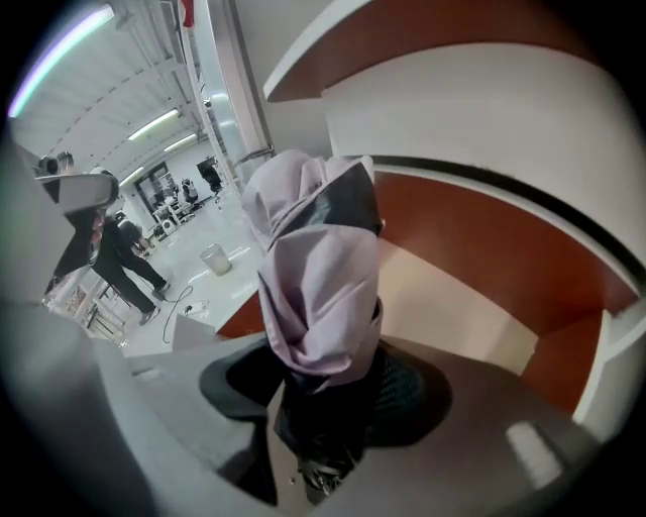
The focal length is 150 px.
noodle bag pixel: Noodle bag not visible.
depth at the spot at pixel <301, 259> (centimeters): 6.3
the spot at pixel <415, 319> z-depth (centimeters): 15.8
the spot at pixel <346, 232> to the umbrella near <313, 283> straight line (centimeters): 2.5
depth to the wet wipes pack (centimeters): Wet wipes pack not visible.
